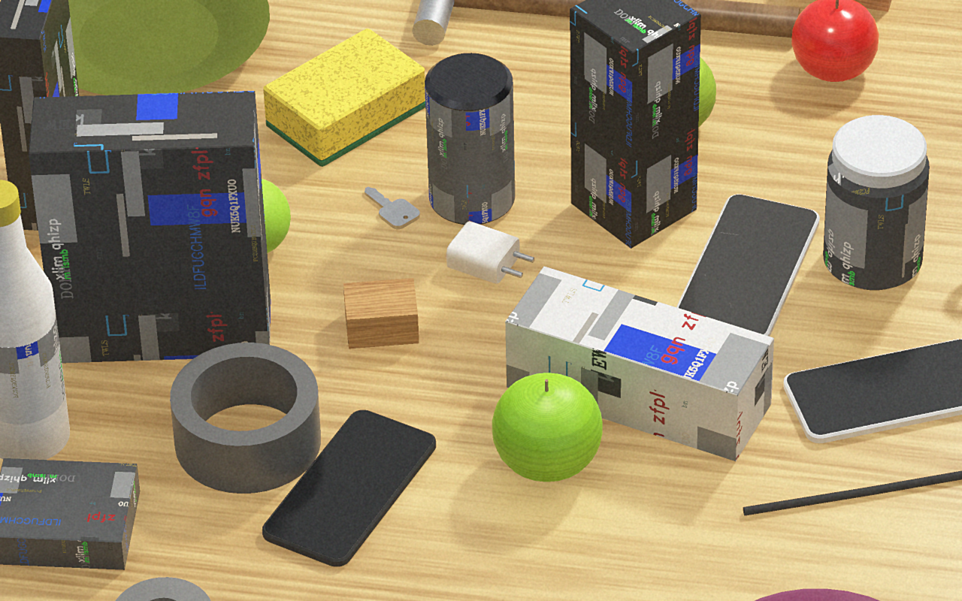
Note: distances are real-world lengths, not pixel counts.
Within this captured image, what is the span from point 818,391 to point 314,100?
1.565 ft

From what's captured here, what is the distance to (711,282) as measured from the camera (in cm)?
303.0

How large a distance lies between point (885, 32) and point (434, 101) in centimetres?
43.2

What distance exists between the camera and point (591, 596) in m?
2.810

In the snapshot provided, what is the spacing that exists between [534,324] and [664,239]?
20.3 cm

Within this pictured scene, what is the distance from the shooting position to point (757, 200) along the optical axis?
10.157 ft

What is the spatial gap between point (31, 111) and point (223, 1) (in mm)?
313

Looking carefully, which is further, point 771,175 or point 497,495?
point 771,175

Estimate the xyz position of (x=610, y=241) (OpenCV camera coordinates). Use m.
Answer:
(0.098, -0.045, 3.078)

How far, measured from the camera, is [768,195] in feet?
10.211

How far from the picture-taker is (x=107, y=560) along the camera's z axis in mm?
2831

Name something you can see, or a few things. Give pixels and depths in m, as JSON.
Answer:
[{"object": "phone", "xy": [750, 262], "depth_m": 3.045}]

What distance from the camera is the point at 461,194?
3.069 metres

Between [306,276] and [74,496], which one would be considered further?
[306,276]

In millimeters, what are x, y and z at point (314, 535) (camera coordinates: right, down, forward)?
(-116, 164, 2847)

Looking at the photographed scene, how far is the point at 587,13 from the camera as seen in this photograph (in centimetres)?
297.3

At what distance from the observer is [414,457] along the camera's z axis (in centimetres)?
290.2
